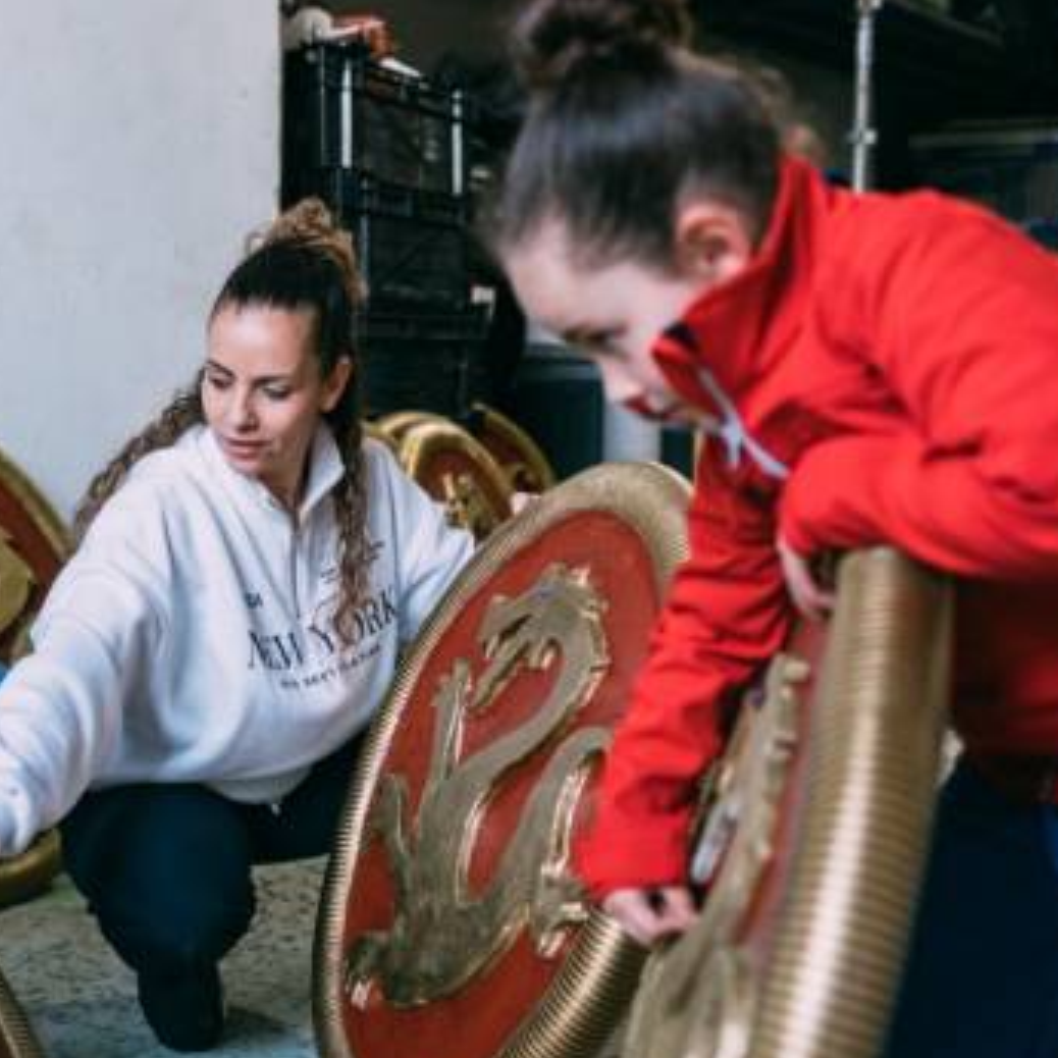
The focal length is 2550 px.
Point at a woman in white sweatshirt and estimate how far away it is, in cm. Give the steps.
Position in the image: (203, 643)
Endpoints: (93, 912), (350, 246)
Apparent span = √((350 - 93)² + (912 - 246)²) = 714 px
True span ≈ 78.4 cm
Distance = focal length · true span / apparent span = 2550 · 78.4 / 714 = 280.0 cm
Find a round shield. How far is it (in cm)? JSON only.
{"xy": [490, 833], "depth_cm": 252.7}
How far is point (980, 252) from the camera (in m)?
1.712
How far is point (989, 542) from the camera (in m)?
1.664
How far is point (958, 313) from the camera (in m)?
1.683
